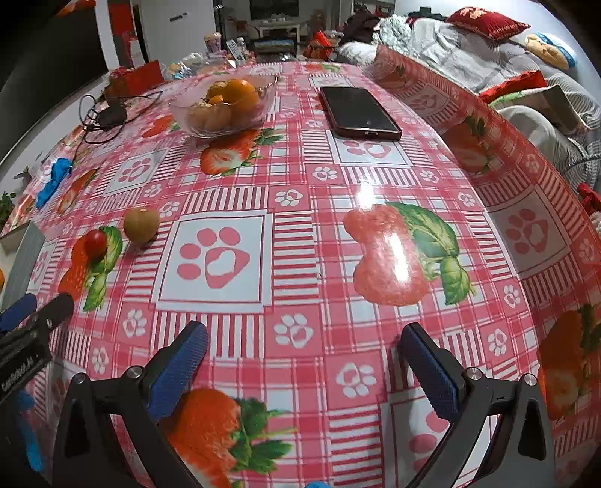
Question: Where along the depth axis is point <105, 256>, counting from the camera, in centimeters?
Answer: around 13.6 centimeters

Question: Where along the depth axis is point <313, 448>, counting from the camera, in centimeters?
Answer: around 8.0 centimeters

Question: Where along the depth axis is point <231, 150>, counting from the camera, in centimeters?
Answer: around 19.8 centimeters

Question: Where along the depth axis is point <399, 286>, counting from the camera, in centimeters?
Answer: around 12.4 centimeters

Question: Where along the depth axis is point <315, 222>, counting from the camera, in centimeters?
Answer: around 14.9 centimeters

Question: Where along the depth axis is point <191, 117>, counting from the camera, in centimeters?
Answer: around 17.9 centimeters

